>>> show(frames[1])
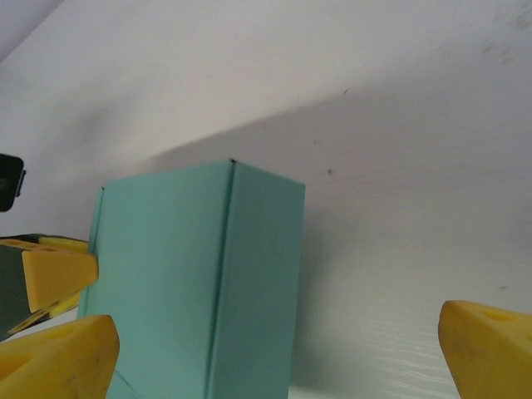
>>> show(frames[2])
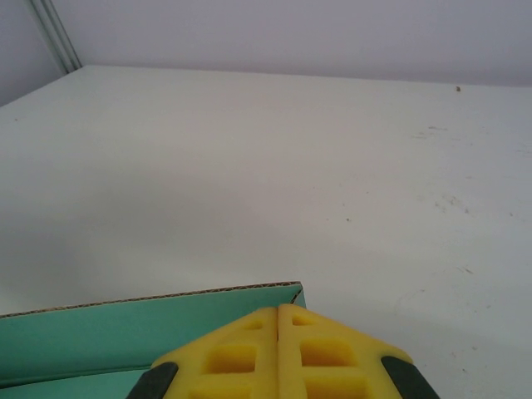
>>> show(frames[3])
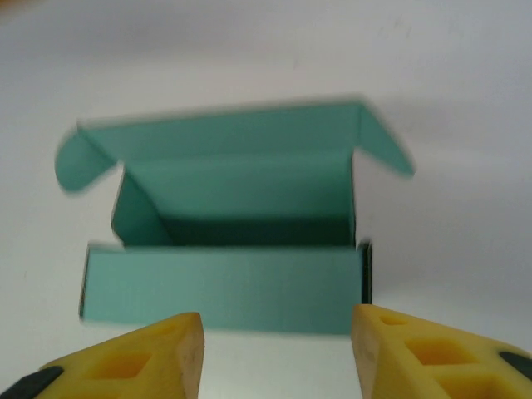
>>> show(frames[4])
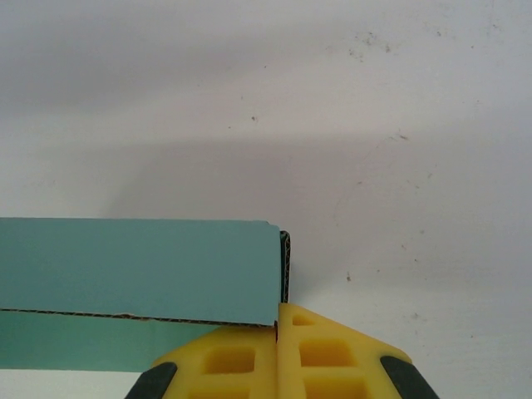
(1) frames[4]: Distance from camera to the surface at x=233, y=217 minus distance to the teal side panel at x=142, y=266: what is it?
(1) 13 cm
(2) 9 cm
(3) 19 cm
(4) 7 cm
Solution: 1
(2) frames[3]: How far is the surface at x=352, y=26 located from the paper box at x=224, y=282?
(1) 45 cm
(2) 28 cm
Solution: 2
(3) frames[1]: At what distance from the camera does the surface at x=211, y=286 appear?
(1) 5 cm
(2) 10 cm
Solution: 2
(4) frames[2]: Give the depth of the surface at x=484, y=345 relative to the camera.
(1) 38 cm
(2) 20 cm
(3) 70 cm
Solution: 2
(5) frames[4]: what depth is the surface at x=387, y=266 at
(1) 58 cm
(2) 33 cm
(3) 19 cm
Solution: 3
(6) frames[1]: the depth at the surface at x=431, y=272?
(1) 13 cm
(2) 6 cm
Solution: 1
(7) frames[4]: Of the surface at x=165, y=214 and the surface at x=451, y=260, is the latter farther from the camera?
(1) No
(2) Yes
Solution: 1
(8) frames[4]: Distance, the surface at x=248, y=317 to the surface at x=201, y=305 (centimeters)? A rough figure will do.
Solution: 1 cm
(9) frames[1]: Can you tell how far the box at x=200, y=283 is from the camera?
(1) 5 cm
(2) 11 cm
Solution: 2
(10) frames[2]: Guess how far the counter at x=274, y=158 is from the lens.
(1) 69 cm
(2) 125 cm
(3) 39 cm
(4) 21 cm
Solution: 3
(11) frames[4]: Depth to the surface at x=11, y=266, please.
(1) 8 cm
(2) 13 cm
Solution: 1
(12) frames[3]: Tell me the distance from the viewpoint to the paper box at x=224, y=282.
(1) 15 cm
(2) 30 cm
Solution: 1
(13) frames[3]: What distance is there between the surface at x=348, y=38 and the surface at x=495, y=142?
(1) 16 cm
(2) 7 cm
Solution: 1
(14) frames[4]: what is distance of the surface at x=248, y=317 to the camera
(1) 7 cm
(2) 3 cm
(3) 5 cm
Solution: 1
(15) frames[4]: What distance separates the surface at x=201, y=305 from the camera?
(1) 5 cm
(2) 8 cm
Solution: 2
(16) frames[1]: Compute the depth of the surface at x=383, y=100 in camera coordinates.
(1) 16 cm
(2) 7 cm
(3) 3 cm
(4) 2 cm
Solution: 1
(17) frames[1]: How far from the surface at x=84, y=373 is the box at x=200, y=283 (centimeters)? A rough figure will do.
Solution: 4 cm
